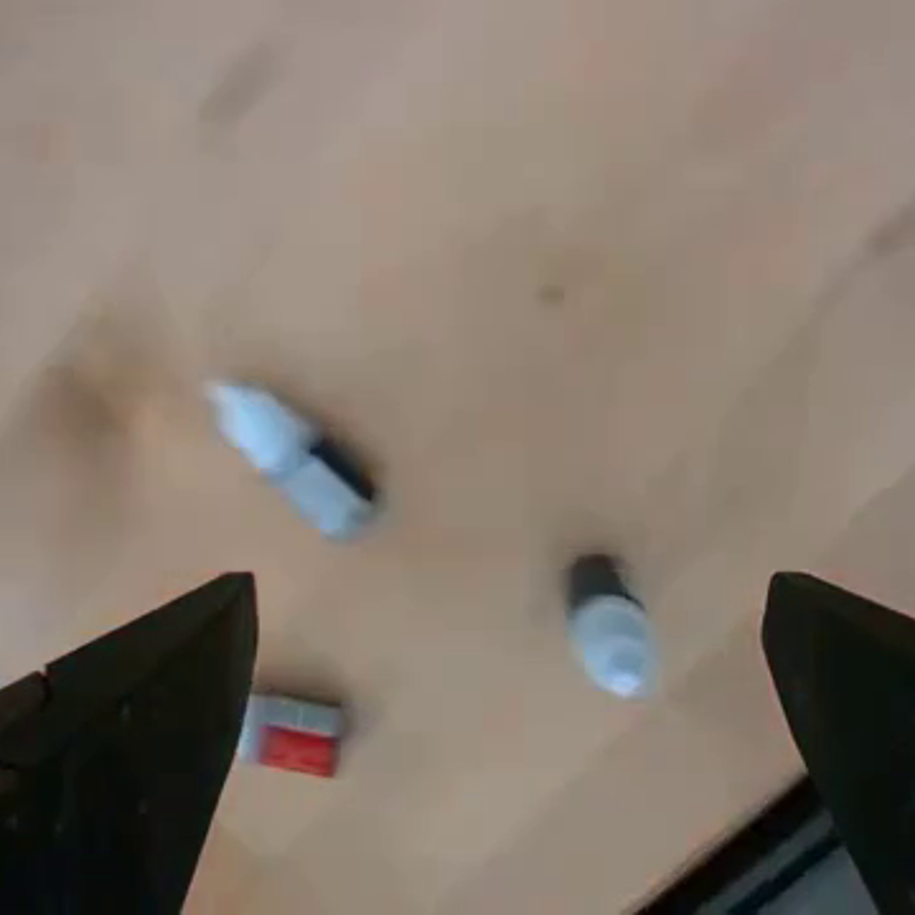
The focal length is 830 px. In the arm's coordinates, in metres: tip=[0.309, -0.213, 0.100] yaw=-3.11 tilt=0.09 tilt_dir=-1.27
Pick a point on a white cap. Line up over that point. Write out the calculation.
White cap: at (608, 626)
Spot straight below the gripper: (460, 436)
Gap right in the image ≈ 0.035 m
Gap up in the image ≈ -0.040 m
Image right, in the arm's axes = (cos(yaw), sin(yaw)) = (cos(-3.11), sin(-3.11)) = (-1.000, -0.032)
Image up, in the arm's axes = (-sin(yaw), cos(yaw)) = (0.032, -1.000)
Move = gap right * image right + gap up * image up = 0.035 * (-1.000, -0.032) + (-0.040) * (0.032, -1.000) = (-0.036, 0.039) m
Target = tip + move = (0.309, -0.213) + (-0.036, 0.039) = (0.273, -0.174) m
Distance to move = sqrt((-0.036)^2 + 0.039^2) = 0.053 m
Lined up before moving (within 0.02 m)? 0.053 >= 0.02, so no
